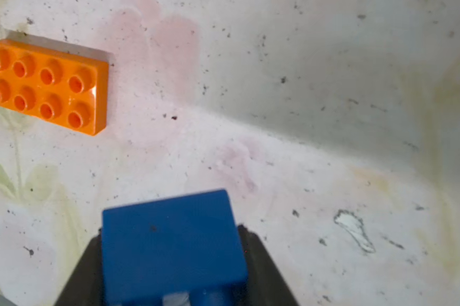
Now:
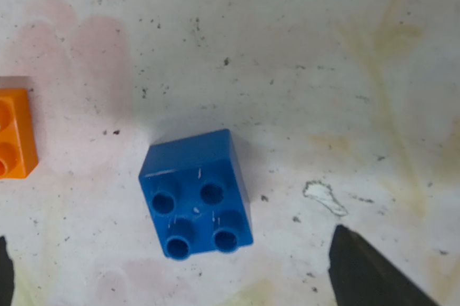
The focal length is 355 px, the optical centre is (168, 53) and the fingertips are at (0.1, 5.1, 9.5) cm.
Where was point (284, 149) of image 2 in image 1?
[323, 172]
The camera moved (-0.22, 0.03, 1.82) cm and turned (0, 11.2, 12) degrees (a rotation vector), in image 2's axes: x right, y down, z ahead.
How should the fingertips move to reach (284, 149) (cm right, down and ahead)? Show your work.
Match in image 1: (323, 172)
Lens distortion: small, but non-square pixels can throw off triangulation
Depth ≈ 12.9 cm
Right of the camera ≈ 4.2 cm
Down from the camera ≈ 3.2 cm
From the fingertips = (right, down, depth) - fingertips = (4.2, 3.2, 12.9) - (0.1, 5.1, 9.5) = (4.1, -1.9, 3.4) cm
Between the fingers? no
